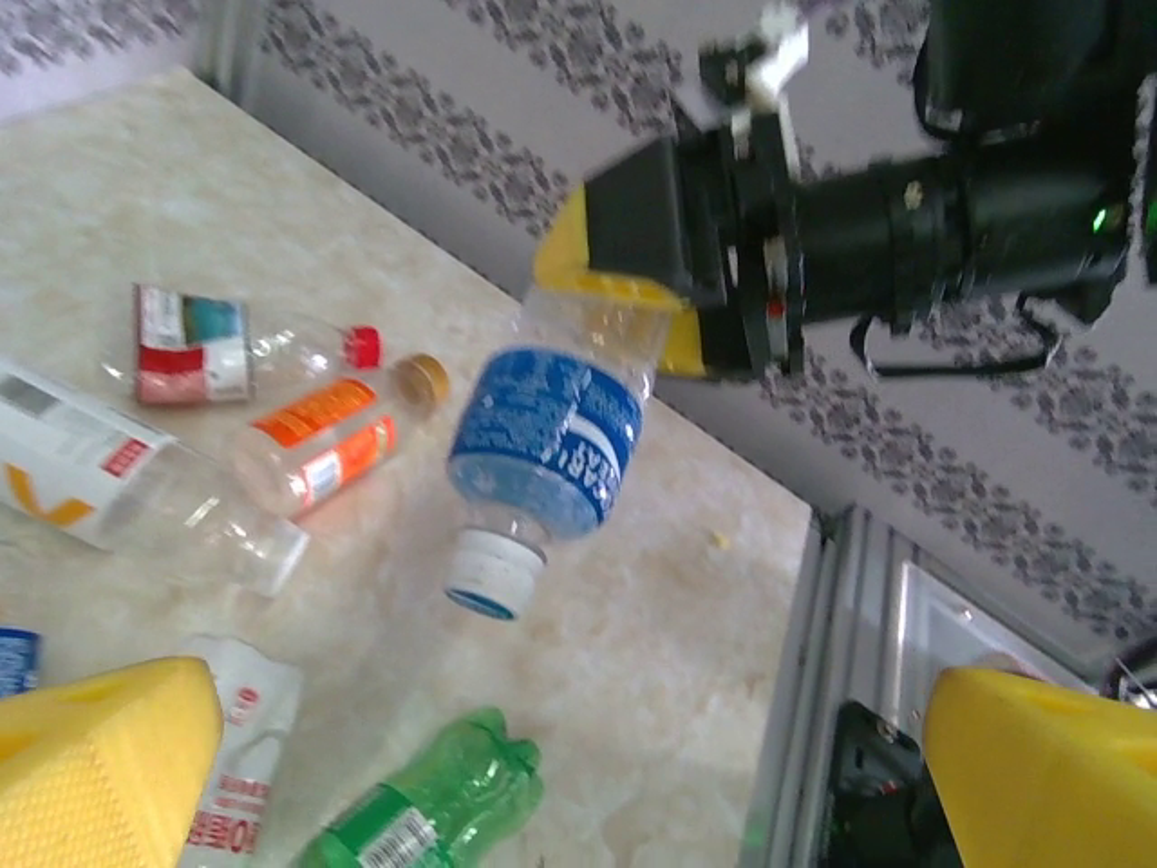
[request] Across, is the barcode bottle @ (552, 416) bigger than 10 centimetres? (Y/N)
[reply] N.
[request] distance from the barcode bottle @ (552, 416) to the green bottle @ (467, 791)? Roughly is fine. Don't use digits.
[reply] Twenty centimetres.
[request] How long is the barcode bottle @ (552, 416) in actual size? Roughly is fine. Don't use digits.
[reply] Twelve centimetres.
[request] Who's closer to the camera, the green bottle @ (467, 791) or the barcode bottle @ (552, 416)?
[reply] The barcode bottle.
